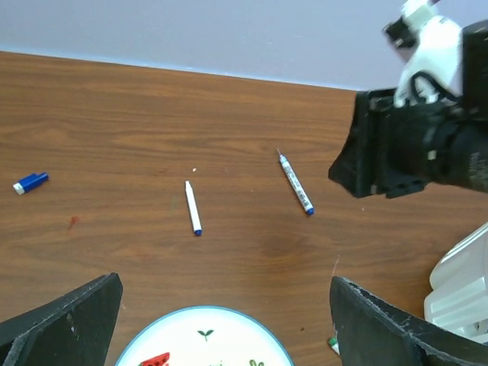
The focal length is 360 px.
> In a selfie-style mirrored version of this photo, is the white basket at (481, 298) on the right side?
No
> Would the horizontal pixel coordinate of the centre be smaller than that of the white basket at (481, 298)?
Yes
